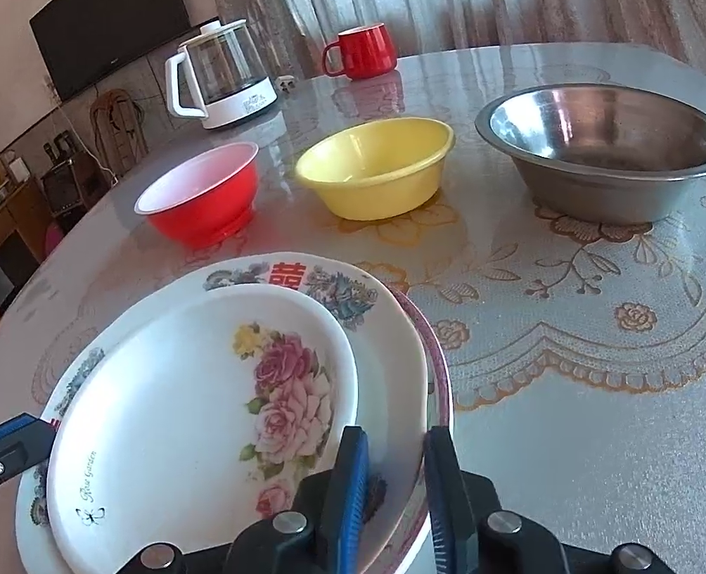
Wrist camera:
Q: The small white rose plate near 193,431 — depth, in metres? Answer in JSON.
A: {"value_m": 0.179}
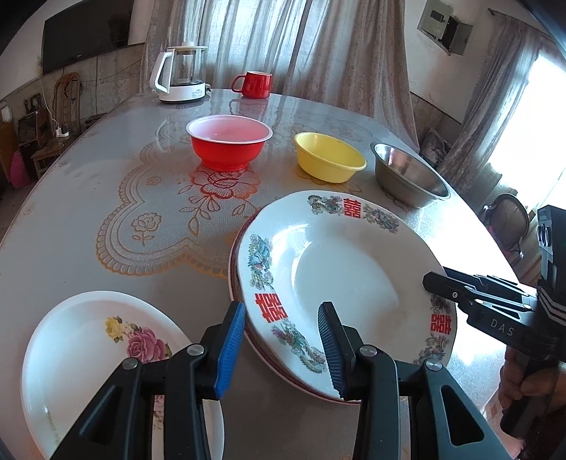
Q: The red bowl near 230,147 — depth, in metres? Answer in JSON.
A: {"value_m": 0.247}
